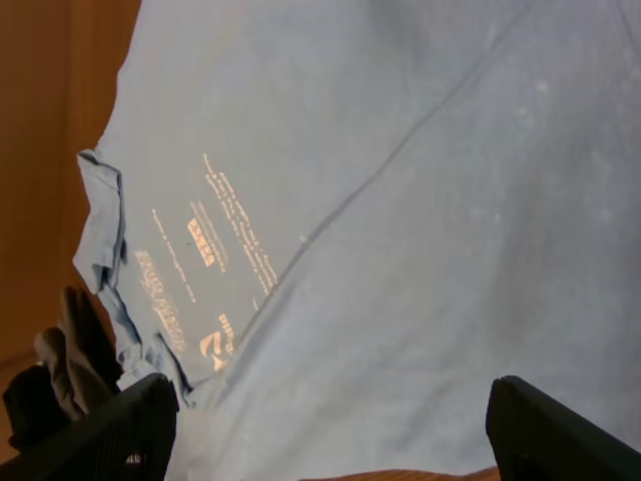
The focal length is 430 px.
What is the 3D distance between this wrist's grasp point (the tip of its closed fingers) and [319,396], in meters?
0.20

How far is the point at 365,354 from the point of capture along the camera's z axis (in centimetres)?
24.0

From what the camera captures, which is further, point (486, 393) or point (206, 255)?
point (206, 255)

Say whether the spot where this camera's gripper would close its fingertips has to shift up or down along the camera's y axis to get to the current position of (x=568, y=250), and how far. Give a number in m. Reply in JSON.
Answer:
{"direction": "up", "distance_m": 0.031}

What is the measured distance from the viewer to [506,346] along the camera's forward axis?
175 mm

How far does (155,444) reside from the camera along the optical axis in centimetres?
8.6

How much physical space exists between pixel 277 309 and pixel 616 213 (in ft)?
0.69

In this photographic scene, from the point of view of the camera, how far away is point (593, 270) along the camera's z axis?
0.14 meters

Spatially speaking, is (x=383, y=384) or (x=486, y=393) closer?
(x=486, y=393)

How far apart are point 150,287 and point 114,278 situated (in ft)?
0.38

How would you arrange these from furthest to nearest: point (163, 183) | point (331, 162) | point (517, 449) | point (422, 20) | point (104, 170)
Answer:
1. point (104, 170)
2. point (163, 183)
3. point (331, 162)
4. point (422, 20)
5. point (517, 449)

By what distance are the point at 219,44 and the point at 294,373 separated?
8.71 inches

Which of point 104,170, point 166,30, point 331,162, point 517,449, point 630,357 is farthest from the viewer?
point 104,170

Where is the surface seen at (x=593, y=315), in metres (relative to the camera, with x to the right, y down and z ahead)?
(0.095, 0.026, 0.148)

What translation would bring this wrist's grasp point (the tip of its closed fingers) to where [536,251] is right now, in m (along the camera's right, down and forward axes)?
(0.078, -0.030, 0.063)

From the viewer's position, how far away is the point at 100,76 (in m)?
0.44

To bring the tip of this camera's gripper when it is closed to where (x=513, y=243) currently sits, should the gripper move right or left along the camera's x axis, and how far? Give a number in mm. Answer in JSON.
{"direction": "right", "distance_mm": 72}

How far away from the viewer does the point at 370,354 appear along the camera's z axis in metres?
0.24

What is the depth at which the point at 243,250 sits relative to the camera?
31.0cm

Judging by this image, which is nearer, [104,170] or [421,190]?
[421,190]

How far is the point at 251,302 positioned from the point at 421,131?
189mm

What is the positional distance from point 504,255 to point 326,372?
0.474ft

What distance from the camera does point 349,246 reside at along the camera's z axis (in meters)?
0.23

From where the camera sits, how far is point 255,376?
33.8 centimetres

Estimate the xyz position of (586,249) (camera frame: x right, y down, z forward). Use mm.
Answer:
(91, 3, 145)

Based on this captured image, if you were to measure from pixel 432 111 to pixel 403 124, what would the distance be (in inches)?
0.60

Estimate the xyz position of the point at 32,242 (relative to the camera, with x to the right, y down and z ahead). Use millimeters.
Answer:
(-450, 3, 684)
